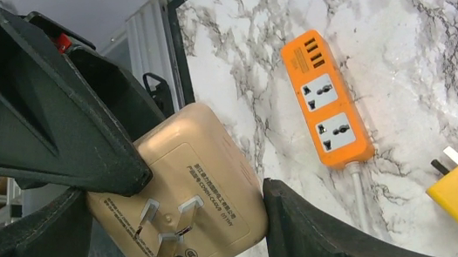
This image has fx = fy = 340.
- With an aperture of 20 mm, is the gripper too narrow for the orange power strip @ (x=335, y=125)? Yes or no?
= Yes
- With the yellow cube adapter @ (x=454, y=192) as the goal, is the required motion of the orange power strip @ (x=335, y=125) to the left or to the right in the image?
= right
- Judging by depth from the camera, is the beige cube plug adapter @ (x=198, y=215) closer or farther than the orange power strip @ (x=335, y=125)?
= closer
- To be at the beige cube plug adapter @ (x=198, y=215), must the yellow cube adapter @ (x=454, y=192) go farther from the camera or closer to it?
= closer
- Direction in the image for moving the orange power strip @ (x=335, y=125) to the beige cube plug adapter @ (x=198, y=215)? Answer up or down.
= down
